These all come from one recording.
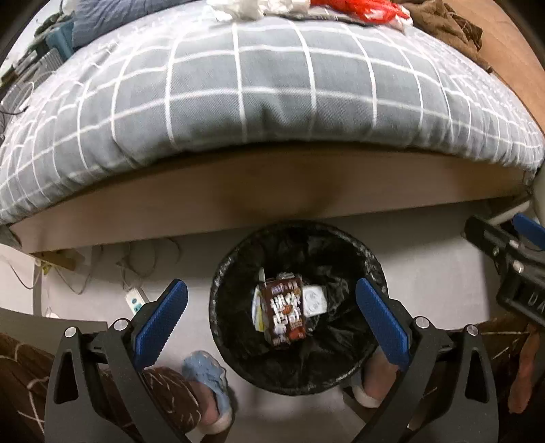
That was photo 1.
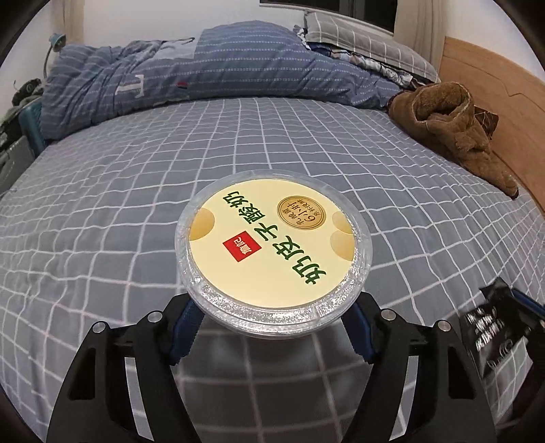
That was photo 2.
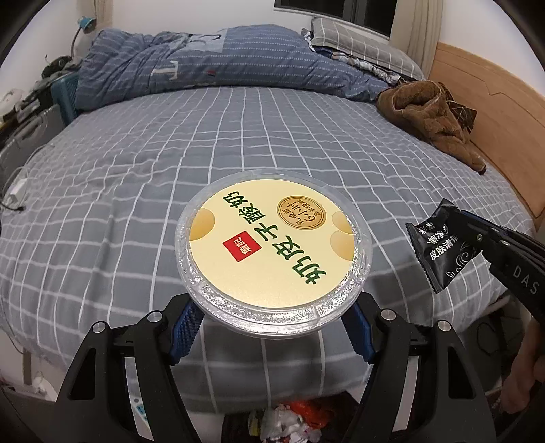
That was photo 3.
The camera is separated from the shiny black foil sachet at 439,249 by 12 cm.
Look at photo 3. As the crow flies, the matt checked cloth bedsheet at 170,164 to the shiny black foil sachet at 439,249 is 36 cm.
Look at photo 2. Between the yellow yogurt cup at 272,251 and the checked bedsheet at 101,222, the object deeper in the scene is the checked bedsheet.
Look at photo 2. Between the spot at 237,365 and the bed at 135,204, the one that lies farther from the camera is the bed at 135,204.
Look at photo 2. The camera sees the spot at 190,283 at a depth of 7 cm.
